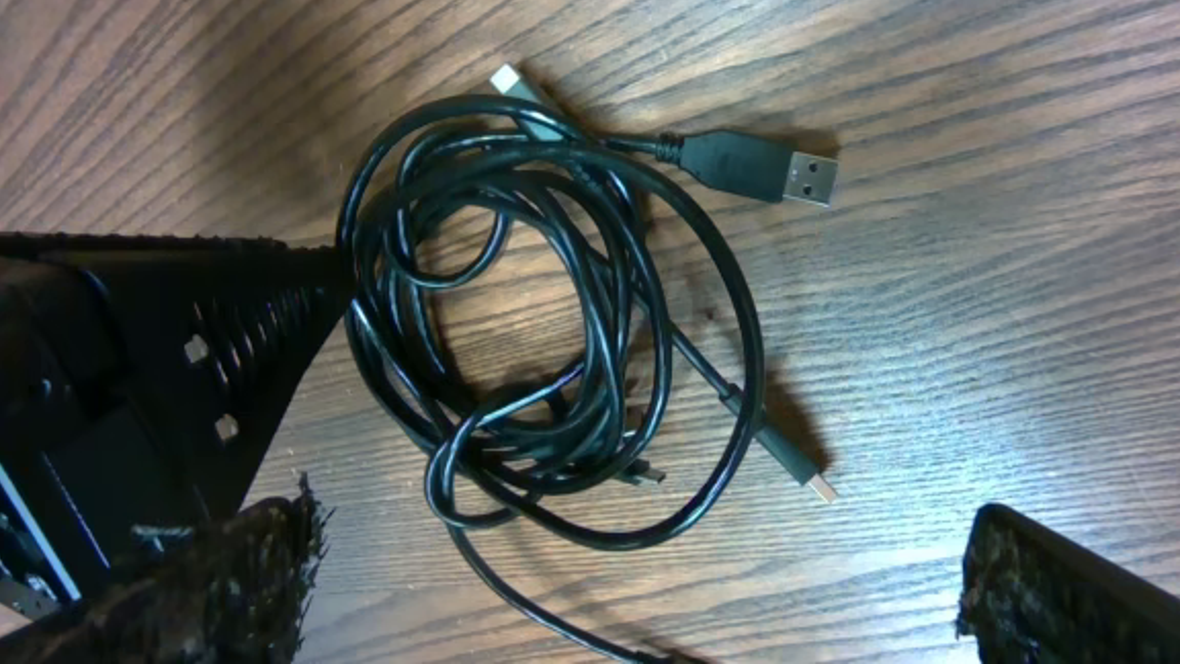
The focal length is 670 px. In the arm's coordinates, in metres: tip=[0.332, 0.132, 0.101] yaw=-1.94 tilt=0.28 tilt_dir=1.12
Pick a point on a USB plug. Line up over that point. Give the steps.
USB plug: at (785, 171)
Where the gripper would land: (739, 301)
Offset right in the image ≈ 0.007 m
Offset up in the image ≈ 0.032 m
Image right, in the arm's axes = (cos(yaw), sin(yaw)) = (cos(-1.94), sin(-1.94)) = (-0.361, -0.933)
Image up, in the arm's axes = (-sin(yaw), cos(yaw)) = (0.933, -0.361)
Move = offset right * image right + offset up * image up = 0.007 * (-0.361, -0.933) + 0.032 * (0.933, -0.361) = (0.027, -0.018) m
Goal = tip + move = (0.332, 0.132) + (0.027, -0.018) = (0.359, 0.114) m
Length of the move = sqrt(0.027^2 + (-0.018)^2) = 0.032 m
Lined up already (within 0.02 m)? 0.032 >= 0.02, so no
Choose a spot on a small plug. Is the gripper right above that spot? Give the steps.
Small plug: at (804, 478)
Where the gripper would land: (739, 301)
Offset right in the image ≈ 0.021 m
Offset up in the image ≈ -0.059 m
Image right, in the arm's axes = (cos(yaw), sin(yaw)) = (cos(-1.94), sin(-1.94)) = (-0.361, -0.933)
Image up, in the arm's axes = (-sin(yaw), cos(yaw)) = (0.933, -0.361)
Move = offset right * image right + offset up * image up = 0.021 * (-0.361, -0.933) + (-0.059) * (0.933, -0.361) = (-0.063, 0.002) m
Goal = tip + move = (0.332, 0.132) + (-0.063, 0.002) = (0.269, 0.134) m
Length of the move = sqrt((-0.063)^2 + 0.002^2) = 0.063 m
Lined up (within 0.02 m)? 0.063 >= 0.02, so no
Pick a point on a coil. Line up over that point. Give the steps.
Coil: at (541, 316)
Where the gripper would land: (739, 301)
Offset right in the image ≈ -0.069 m
Offset up in the image ≈ -0.024 m
Image right, in the arm's axes = (cos(yaw), sin(yaw)) = (cos(-1.94), sin(-1.94)) = (-0.361, -0.933)
Image up, in the arm's axes = (-sin(yaw), cos(yaw)) = (0.933, -0.361)
Move = offset right * image right + offset up * image up = -0.069 * (-0.361, -0.933) + (-0.024) * (0.933, -0.361) = (0.003, 0.073) m
Goal = tip + move = (0.332, 0.132) + (0.003, 0.073) = (0.335, 0.205) m
Length of the move = sqrt(0.003^2 + 0.073^2) = 0.073 m
Lined up already (within 0.02 m)? 0.073 >= 0.02, so no
